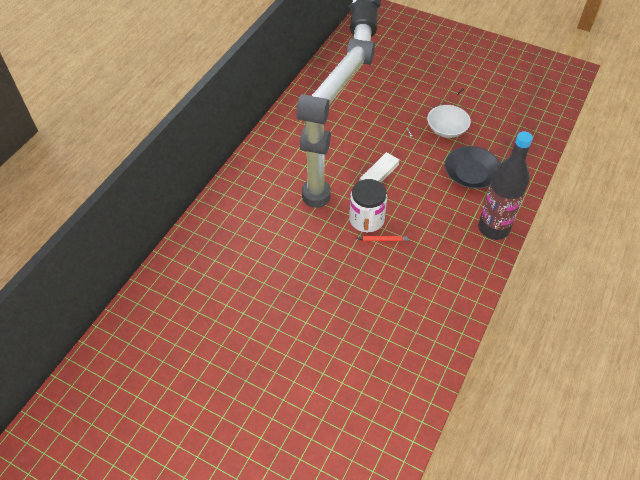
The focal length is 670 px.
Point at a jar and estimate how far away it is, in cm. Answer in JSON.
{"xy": [368, 205], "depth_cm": 149.6}
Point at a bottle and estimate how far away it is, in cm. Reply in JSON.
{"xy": [506, 191], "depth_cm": 142.6}
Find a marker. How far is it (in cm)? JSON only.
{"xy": [383, 238], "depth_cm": 155.5}
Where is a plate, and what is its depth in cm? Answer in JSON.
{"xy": [471, 166], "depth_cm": 169.4}
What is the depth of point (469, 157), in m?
1.708
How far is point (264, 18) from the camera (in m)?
1.646
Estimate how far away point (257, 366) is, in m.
1.378
